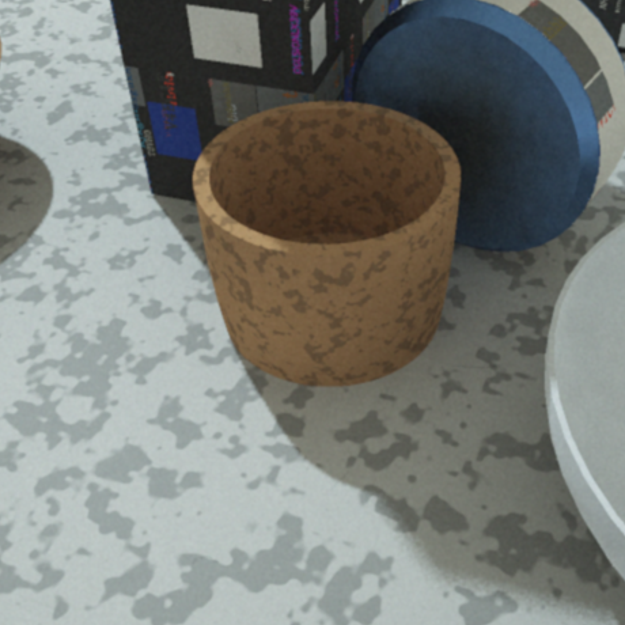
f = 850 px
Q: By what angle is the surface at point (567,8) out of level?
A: 26°.
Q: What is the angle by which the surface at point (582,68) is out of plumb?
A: 44°.
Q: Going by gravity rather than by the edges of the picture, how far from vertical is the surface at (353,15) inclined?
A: 0°.
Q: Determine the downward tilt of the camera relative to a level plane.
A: 44°.
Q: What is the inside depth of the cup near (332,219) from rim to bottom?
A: 2 inches.
